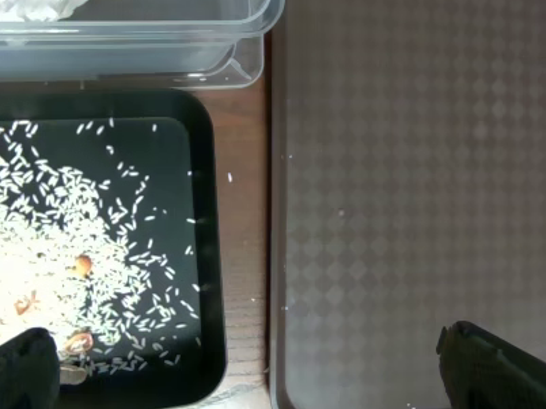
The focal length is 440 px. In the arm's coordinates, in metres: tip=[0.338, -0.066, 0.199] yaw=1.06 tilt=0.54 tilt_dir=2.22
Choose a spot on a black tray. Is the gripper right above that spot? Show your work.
Black tray: at (170, 152)
Going straight down, the gripper lands at: (170, 253)
Error right in the picture ≈ -0.002 m
Error up in the picture ≈ 0.067 m
Picture right, in the arm's axes = (cos(yaw), sin(yaw)) = (cos(1.06), sin(1.06)) = (0.489, 0.872)
Picture up, in the arm's axes = (-sin(yaw), cos(yaw)) = (-0.872, 0.489)
Move = error right × picture right + error up × picture up = -0.002 × (0.489, 0.872) + 0.067 × (-0.872, 0.489) = (-0.059, 0.031) m
Goal = tip + move = (0.338, -0.066) + (-0.059, 0.031) = (0.279, -0.035) m
Length of the move = √((-0.059)² + 0.031²) = 0.067 m
Lined up (within 0.02 m)? 0.067 ≥ 0.02, so no
